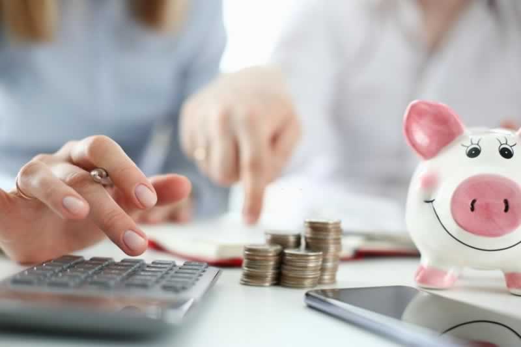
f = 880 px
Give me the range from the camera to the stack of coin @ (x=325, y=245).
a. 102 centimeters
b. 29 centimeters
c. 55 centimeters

c

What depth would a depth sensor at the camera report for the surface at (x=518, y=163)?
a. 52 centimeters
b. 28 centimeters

a

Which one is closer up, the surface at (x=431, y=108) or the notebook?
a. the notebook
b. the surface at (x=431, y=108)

b

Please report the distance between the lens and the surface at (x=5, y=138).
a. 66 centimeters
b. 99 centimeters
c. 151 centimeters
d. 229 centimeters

b

